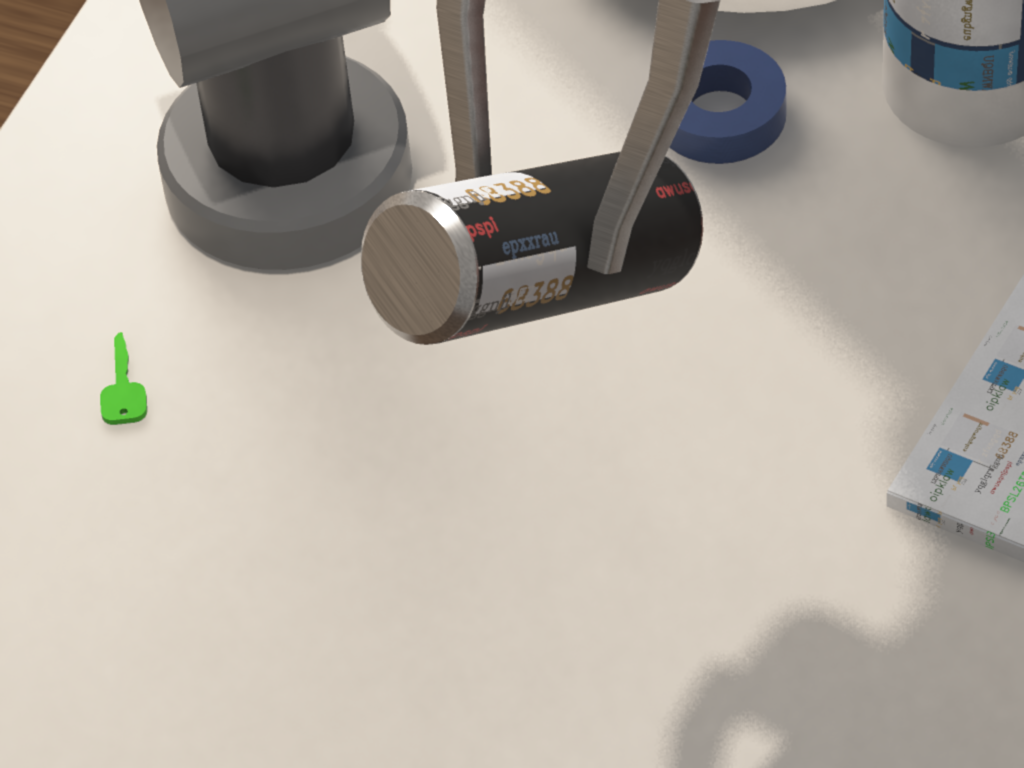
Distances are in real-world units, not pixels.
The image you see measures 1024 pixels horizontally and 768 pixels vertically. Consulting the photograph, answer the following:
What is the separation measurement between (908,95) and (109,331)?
40.2 centimetres

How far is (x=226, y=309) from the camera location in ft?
5.794

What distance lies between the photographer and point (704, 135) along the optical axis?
1.792 metres

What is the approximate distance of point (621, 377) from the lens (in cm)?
172.5

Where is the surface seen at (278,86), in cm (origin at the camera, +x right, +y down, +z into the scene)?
(-10.8, -13.8, 171.5)

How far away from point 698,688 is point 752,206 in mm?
282

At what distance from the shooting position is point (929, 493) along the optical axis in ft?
5.437

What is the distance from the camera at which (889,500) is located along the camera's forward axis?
1.663 metres

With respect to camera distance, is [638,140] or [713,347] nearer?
[638,140]

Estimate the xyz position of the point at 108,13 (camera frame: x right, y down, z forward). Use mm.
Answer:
(-207, -190, 1897)

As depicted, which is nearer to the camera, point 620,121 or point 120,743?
point 120,743

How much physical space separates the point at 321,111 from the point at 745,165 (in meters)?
0.214

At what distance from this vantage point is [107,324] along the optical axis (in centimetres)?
176.5

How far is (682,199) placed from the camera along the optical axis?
133.3 centimetres

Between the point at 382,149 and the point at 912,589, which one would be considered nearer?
the point at 912,589

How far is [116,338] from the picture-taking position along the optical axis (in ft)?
5.756

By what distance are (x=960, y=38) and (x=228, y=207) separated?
35.6cm

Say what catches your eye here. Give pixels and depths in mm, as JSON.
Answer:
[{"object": "can", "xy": [519, 248], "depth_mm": 1263}]
